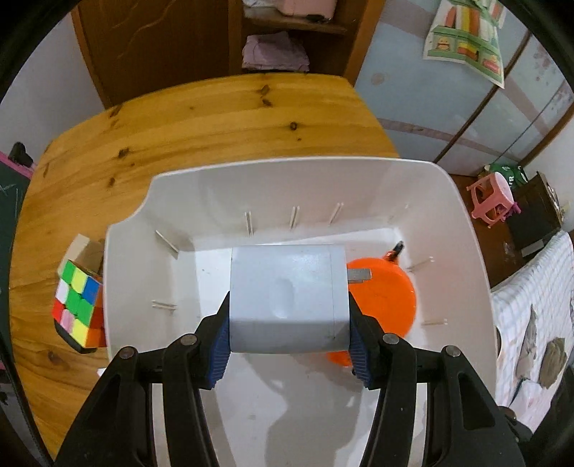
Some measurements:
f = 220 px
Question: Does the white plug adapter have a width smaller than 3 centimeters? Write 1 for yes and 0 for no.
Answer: 0

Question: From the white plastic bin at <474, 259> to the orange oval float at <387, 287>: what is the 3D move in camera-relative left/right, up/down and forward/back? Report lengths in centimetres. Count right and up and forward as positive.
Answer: [-7.1, -1.9, +1.8]

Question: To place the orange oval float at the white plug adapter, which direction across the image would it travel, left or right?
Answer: left

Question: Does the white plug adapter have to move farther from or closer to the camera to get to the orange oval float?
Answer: farther

